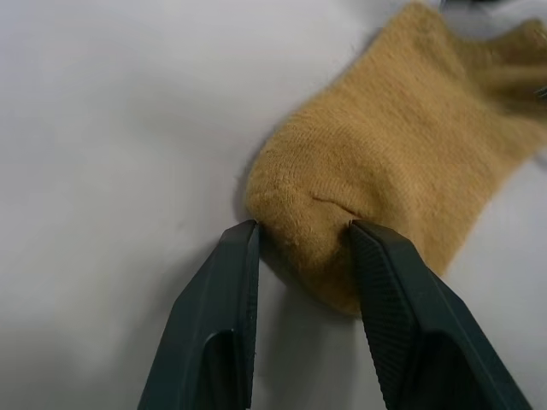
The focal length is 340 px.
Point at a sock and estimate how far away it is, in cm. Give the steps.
Location: (405, 147)
Endpoints: (345, 73), (478, 213)
Size in the image = √((478 - 345)² + (213 - 73)²) = 193 px
Actual size ≈ 7.3 cm
Distance = focal length · actual size / size in the image = 340 · 7.3 / 193 = 12.9 cm
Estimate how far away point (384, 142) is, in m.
0.12
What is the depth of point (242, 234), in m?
0.09
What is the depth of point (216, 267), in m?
0.08
